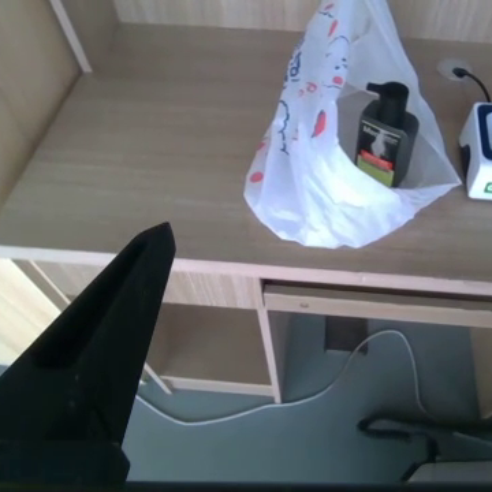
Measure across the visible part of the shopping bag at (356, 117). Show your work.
True size ≈ 23.7 cm
Endpoints: (254, 160), (420, 91)
Size in the image = sqrt((420 - 254)^2 + (160 - 91)^2) = 180 px
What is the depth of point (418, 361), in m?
1.196
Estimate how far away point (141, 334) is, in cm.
10.9
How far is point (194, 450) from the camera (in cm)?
106.4
